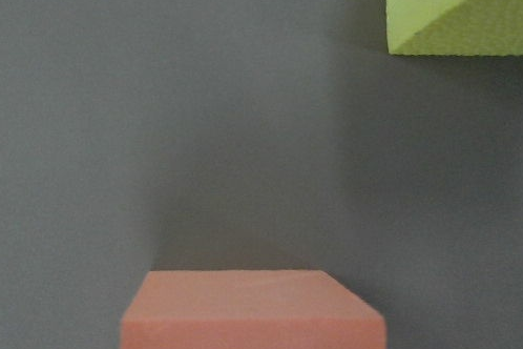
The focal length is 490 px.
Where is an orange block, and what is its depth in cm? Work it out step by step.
Position in the image: (223, 320)
Edge pixels: (122, 321), (383, 321)
Apparent size = 383 - 122 = 261 px
Actual size ≈ 6.0 cm
Depth = focal length * actual size / apparent size = 490 * 6.0 / 261 = 11.3 cm
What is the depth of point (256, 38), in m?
0.187
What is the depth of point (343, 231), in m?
0.178
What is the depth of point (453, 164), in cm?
18.2
